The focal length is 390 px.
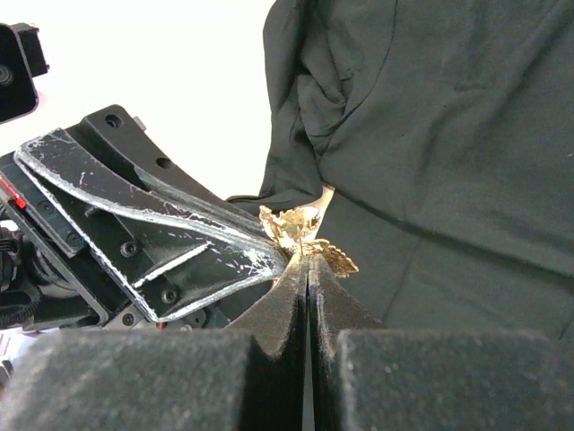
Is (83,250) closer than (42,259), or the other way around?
(83,250)

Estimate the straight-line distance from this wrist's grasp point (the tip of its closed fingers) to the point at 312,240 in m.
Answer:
0.011

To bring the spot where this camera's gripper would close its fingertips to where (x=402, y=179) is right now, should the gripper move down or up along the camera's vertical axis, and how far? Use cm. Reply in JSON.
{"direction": "up", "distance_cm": 4.6}

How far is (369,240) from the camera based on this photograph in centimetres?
33.5

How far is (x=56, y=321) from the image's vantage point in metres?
0.273

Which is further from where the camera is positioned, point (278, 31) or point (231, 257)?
point (278, 31)

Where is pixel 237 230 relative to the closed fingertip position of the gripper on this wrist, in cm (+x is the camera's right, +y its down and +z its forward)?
(-2.8, -1.2, 1.1)

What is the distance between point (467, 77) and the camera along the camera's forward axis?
0.289 metres

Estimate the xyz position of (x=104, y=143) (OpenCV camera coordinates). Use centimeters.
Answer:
(-8.5, -3.4, 18.8)

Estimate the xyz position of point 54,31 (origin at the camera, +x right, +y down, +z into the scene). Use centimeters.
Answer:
(-30.6, -24.2, 53.4)

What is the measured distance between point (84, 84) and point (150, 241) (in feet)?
1.675

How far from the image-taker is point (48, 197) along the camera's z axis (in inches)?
6.91

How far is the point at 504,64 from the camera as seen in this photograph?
0.270 metres

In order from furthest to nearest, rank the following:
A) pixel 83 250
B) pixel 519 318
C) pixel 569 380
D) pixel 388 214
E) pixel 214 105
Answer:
pixel 214 105 → pixel 388 214 → pixel 519 318 → pixel 83 250 → pixel 569 380

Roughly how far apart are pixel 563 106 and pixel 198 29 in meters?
0.415

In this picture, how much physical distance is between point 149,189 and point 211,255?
0.149 feet

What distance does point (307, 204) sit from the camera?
1.246ft

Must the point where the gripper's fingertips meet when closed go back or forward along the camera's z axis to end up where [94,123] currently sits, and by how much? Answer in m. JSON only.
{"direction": "forward", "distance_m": 0.039}

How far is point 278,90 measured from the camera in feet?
1.162

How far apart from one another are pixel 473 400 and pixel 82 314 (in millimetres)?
293

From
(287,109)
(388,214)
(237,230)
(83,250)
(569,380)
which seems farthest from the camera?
(287,109)

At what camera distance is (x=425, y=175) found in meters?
0.292

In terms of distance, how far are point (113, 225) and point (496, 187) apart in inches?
9.75

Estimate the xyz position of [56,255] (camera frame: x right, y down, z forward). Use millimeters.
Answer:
(-106, 18, 185)

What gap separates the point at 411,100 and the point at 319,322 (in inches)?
10.68

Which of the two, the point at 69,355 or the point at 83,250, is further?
the point at 83,250

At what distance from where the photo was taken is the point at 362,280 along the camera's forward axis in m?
0.335
